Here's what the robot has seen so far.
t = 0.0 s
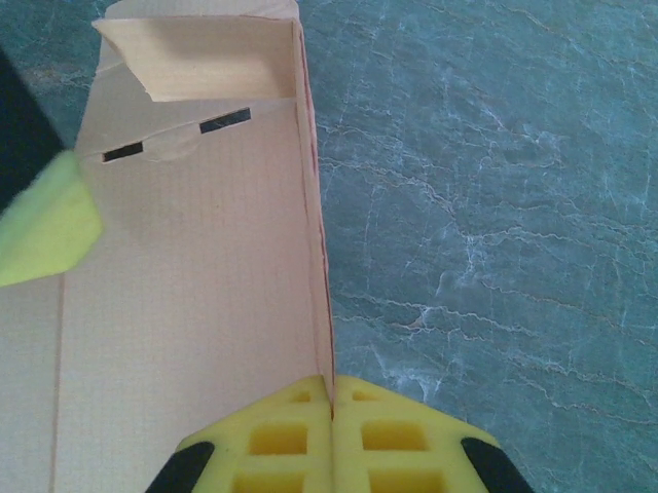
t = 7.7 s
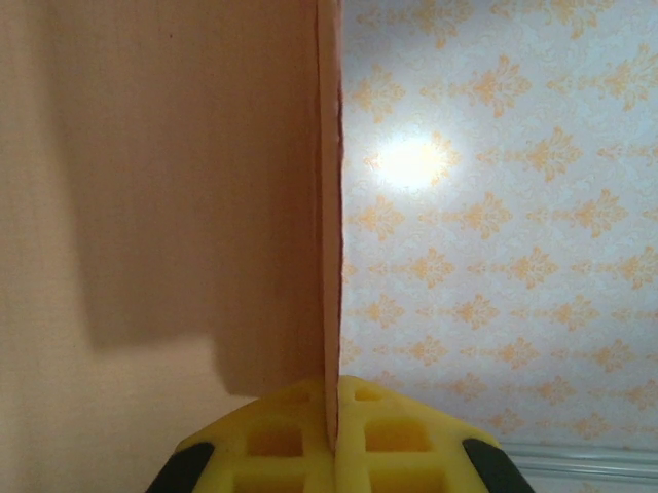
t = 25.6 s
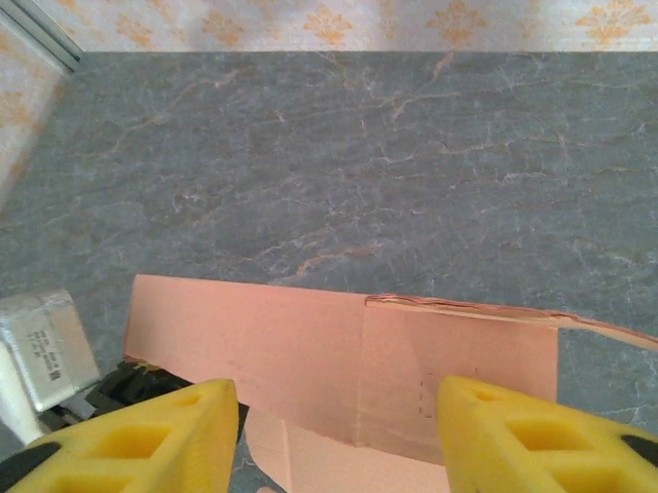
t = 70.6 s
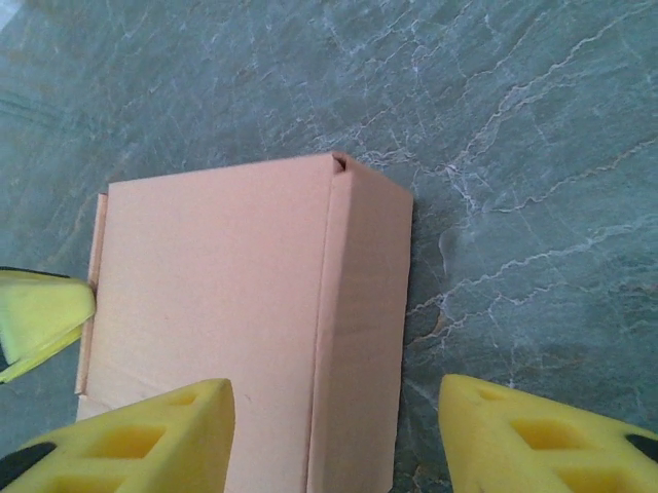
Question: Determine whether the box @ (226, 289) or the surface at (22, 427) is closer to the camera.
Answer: The box @ (226, 289).

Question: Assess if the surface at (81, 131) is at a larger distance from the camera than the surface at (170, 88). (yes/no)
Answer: Yes.

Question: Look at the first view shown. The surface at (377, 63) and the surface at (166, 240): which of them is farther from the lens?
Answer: The surface at (377, 63).

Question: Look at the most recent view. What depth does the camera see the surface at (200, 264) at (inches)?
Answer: About 5.7 inches.

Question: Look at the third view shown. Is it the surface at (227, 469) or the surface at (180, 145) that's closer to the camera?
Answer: The surface at (227, 469).

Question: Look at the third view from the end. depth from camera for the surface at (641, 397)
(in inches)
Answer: About 22.6 inches.

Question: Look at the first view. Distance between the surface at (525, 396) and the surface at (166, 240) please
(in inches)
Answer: About 6.8 inches.

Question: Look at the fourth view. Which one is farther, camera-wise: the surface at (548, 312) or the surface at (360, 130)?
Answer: The surface at (360, 130).

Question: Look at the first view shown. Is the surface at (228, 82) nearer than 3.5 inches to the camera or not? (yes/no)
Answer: No.

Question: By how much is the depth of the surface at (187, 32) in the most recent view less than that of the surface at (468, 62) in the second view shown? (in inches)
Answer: 5.9 inches.

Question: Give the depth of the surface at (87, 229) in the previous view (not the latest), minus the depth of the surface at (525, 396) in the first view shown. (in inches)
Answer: 12.1 inches.

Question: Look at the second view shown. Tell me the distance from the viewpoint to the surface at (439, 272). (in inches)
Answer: About 20.3 inches.

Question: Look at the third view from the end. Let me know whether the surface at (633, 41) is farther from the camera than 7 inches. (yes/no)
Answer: Yes.

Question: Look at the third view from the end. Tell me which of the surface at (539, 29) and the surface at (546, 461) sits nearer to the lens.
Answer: The surface at (539, 29).

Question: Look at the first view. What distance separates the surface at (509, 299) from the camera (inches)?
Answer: About 7.7 inches.

